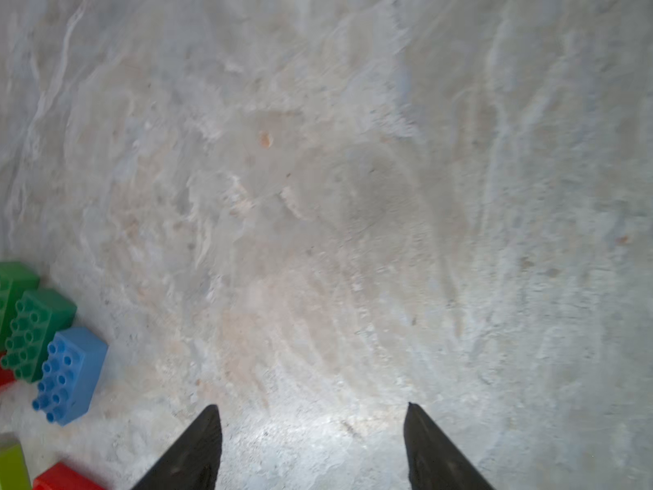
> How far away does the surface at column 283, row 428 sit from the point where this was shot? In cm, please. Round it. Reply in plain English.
Relative to the camera, the surface at column 283, row 428 sits at a depth of 18 cm.
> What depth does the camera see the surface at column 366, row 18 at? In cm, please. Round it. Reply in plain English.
Along the camera's viewing axis, the surface at column 366, row 18 is 18 cm out.
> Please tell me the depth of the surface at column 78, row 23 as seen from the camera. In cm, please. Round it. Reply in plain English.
The scene depth at the surface at column 78, row 23 is 22 cm.
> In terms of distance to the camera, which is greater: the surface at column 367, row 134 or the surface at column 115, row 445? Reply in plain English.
Depth comparison of the surface at column 367, row 134 and the surface at column 115, row 445: the farther is the surface at column 115, row 445.
